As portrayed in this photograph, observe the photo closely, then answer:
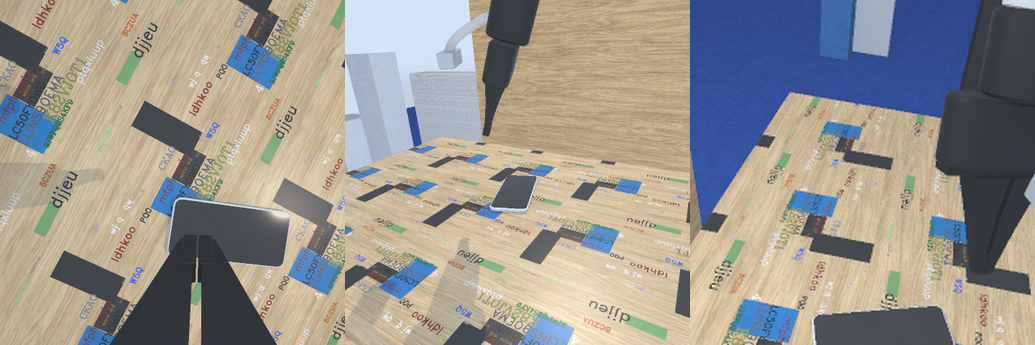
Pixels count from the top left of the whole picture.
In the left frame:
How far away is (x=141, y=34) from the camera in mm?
259

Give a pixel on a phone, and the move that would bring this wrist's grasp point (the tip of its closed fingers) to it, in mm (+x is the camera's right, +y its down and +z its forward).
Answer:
[233, 230], offset (64, 34, 141)

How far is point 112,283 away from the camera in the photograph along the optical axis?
0.266 m

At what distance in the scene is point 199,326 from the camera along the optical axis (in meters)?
0.267

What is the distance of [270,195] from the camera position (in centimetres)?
26.2

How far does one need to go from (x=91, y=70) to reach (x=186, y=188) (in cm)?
18.4

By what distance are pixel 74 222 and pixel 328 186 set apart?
33.5 cm

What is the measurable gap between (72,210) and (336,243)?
353 mm

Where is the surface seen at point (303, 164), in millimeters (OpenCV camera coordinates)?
(178, -11, 261)

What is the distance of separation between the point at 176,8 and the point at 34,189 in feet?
0.924

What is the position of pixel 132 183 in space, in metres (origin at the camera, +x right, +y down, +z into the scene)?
(-0.048, 0.014, 0.263)

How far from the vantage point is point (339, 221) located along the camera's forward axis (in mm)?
262

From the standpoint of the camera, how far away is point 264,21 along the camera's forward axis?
257mm

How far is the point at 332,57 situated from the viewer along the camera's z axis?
25.7 cm

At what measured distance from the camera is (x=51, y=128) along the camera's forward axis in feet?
0.862
